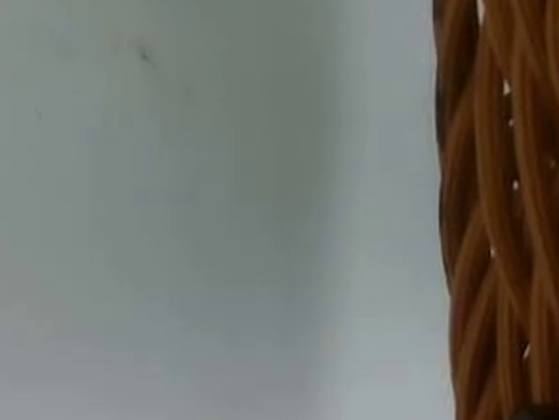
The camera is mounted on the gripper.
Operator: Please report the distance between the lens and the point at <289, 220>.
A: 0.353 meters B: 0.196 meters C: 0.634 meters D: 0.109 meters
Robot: A: 0.353 meters
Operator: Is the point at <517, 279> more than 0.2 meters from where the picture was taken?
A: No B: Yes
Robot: A: No
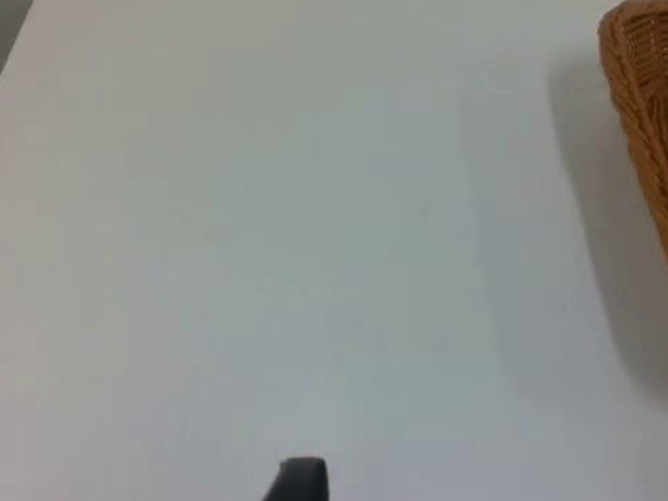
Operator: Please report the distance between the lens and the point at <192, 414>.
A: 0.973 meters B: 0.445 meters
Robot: B: 0.445 meters
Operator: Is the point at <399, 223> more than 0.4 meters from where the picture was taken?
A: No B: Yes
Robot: B: Yes
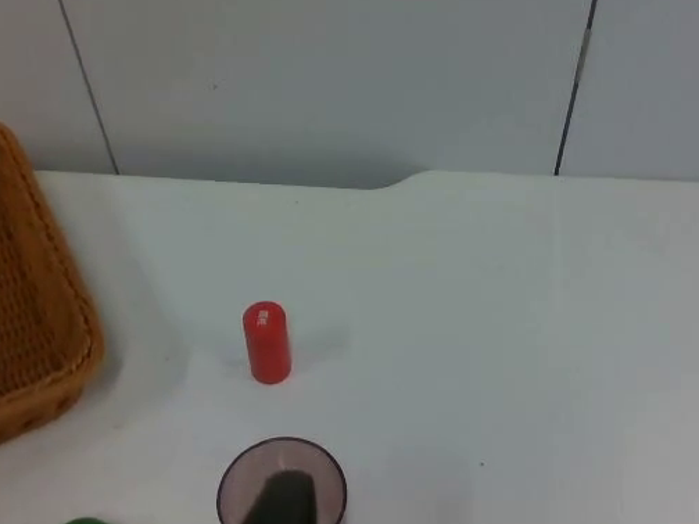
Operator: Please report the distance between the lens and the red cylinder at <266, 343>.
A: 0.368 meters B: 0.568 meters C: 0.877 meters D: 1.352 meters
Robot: B: 0.568 meters
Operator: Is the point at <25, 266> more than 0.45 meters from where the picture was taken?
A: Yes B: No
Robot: A: Yes
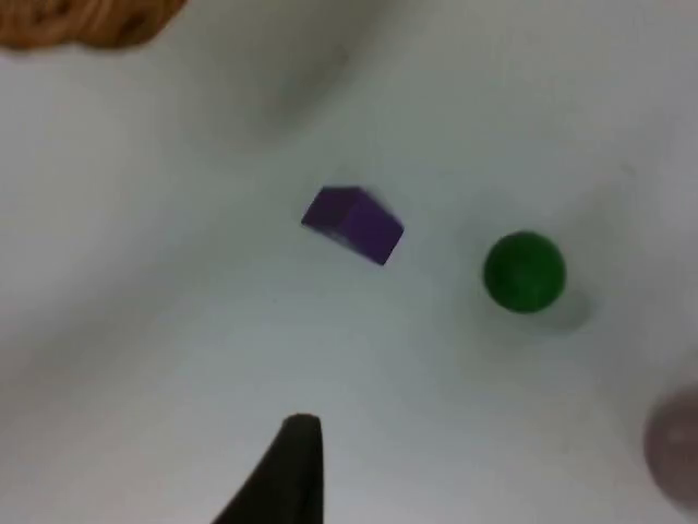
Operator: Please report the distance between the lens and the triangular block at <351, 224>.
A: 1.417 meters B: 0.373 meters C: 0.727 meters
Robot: B: 0.373 meters
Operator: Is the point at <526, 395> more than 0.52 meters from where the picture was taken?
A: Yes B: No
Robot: B: No
